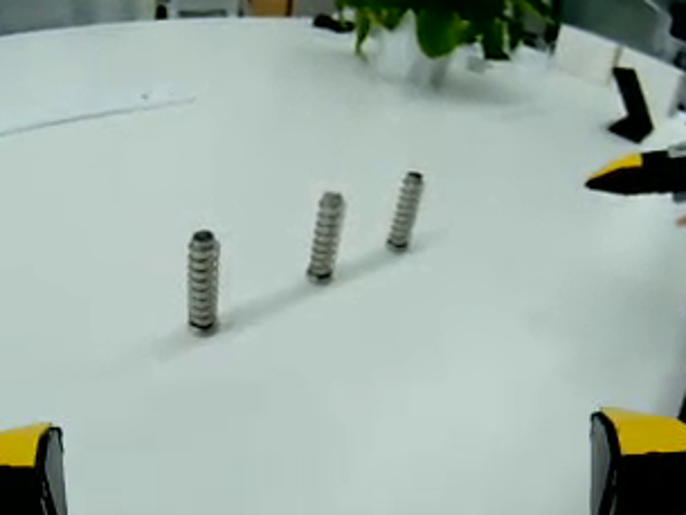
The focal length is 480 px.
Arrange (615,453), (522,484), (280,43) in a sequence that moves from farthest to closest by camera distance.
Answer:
(280,43) > (522,484) > (615,453)

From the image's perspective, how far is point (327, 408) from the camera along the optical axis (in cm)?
22.3

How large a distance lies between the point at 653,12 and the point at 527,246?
6.433 meters

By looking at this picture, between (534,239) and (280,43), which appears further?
(280,43)

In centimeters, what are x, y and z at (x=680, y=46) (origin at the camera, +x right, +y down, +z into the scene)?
(386.0, -223.6, 399.1)

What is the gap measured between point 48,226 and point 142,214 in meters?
0.072

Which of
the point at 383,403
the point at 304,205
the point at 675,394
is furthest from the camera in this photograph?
the point at 304,205

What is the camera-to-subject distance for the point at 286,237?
33.7 centimetres

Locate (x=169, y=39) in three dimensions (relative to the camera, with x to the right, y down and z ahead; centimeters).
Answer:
(-33.5, -41.7, 80.9)

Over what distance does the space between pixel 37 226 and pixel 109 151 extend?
0.132 m

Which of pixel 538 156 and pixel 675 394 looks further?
pixel 538 156

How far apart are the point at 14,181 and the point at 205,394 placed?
10.61 inches

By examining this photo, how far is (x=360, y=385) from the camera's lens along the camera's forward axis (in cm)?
23.8

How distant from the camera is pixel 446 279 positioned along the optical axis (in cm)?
32.7

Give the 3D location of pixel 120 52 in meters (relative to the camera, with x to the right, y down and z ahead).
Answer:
(-0.378, -0.340, 0.691)

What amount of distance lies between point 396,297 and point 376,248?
5.4cm

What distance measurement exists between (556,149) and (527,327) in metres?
0.430

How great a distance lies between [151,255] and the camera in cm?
29.2

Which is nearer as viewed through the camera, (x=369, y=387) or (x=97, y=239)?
(x=369, y=387)

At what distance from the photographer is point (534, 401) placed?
0.243m

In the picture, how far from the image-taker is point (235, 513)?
0.169 meters

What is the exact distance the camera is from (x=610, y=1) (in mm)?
4869

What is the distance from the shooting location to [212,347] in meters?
0.241
